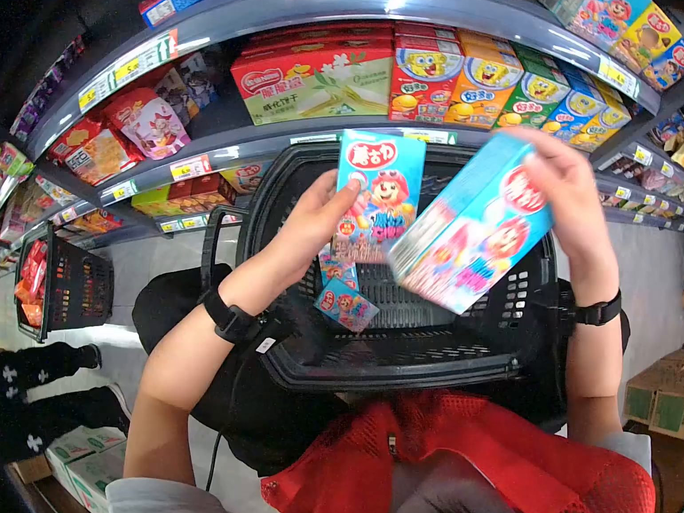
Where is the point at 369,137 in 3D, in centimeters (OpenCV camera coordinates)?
(2.5, -11.7, 25.1)

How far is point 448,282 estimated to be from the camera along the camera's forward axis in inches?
7.82

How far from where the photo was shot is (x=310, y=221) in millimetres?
247

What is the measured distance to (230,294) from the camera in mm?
238

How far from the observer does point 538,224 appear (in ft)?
0.574

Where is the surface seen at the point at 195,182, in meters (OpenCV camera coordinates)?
(-0.371, -0.188, 0.602)

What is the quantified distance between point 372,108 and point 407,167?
20.5cm

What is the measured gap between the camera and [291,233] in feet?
0.799

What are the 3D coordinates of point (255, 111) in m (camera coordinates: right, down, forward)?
(-0.151, -0.244, 0.398)

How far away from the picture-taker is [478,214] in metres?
0.164

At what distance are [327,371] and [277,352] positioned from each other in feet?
0.273

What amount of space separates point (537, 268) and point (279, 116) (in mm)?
512

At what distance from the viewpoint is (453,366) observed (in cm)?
35.2

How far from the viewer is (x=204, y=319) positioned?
0.230m

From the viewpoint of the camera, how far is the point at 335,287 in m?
0.630

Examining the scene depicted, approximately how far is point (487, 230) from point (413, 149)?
12.8 centimetres
